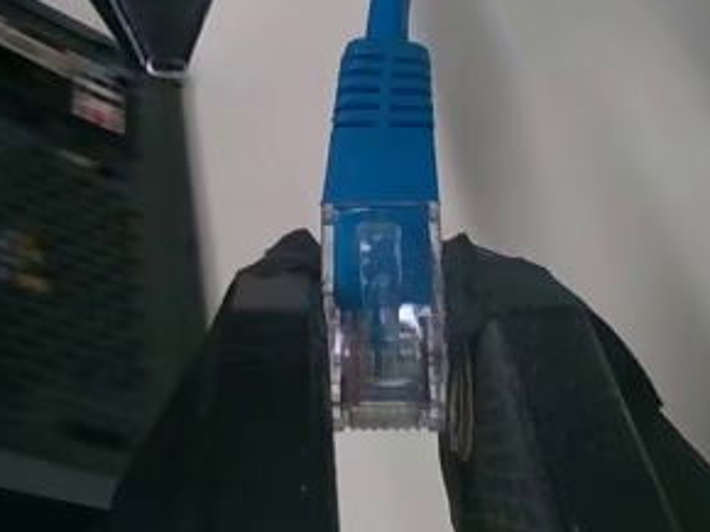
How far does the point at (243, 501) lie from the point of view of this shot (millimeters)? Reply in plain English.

The camera is 64 millimetres from the point at (243, 501).

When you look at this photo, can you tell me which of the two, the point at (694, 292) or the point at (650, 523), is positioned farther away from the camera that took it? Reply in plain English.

The point at (694, 292) is farther.

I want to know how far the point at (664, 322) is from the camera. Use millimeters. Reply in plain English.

Approximately 176 millimetres.

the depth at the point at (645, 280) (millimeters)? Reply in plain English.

Its depth is about 182 millimetres.

